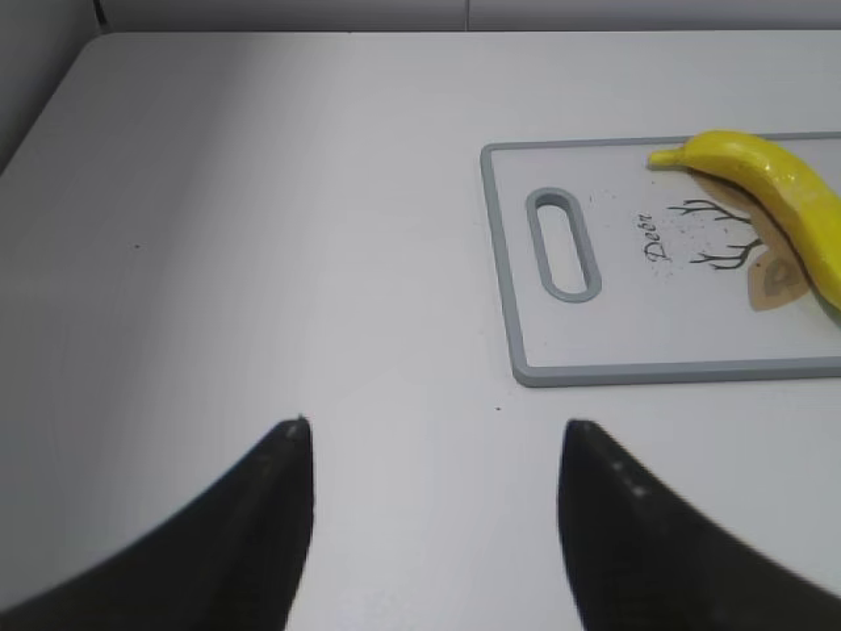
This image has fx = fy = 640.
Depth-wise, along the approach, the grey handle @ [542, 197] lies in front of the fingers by 387 mm.
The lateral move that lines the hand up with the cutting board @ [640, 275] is 144 mm right.
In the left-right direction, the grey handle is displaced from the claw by 86 mm right.
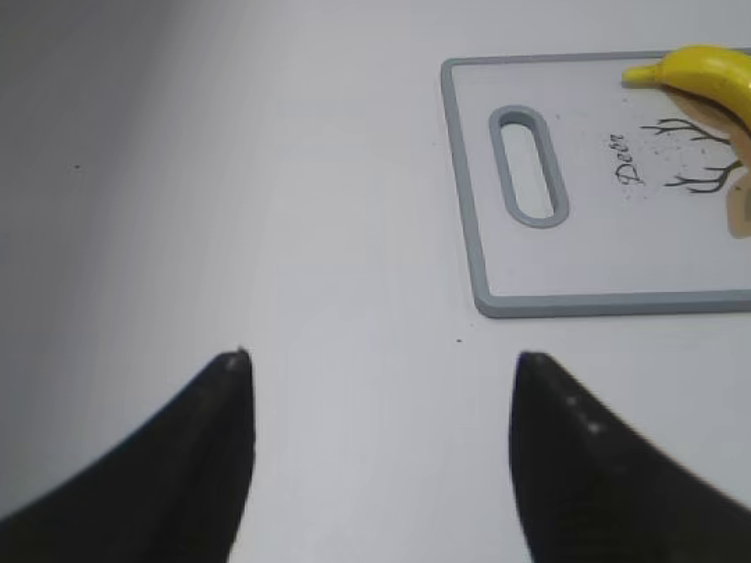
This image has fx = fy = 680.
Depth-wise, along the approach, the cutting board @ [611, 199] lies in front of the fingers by 314 mm.
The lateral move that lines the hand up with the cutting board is 150 mm right.
